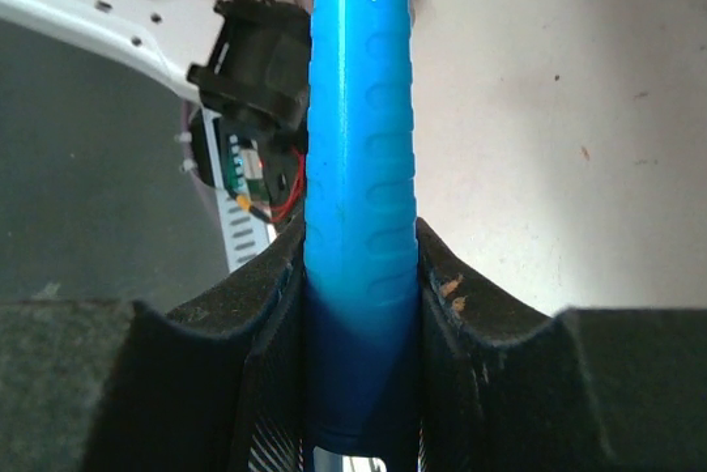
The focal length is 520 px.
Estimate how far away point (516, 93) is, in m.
0.434
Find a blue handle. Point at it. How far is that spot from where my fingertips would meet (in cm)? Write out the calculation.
Where the fingertips would meet: at (364, 225), depth ≈ 14.9 cm
Blue handle: at (361, 245), depth ≈ 9.3 cm
Forward = object depth − fingertip depth = 9.3 − 14.9 = -5.6 cm
Right of the fingertips ≈ 0.0 cm
Down from the fingertips ≈ -0.3 cm
Distance = √(forward² + right² + down²) = √((-5.6)² + 0.0² + (-0.3)²) = 5.6 cm
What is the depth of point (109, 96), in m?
0.503
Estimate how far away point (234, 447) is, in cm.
6.1
